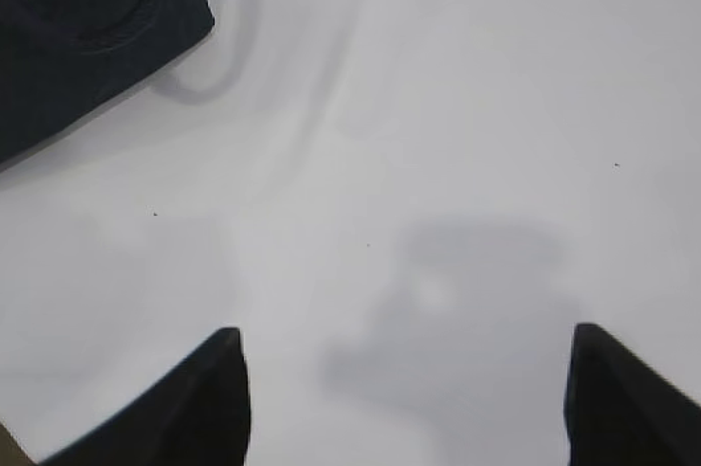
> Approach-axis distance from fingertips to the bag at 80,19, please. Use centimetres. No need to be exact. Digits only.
27
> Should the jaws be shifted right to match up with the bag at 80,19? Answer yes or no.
no
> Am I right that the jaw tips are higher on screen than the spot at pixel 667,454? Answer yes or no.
yes
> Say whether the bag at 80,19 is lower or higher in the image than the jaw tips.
higher
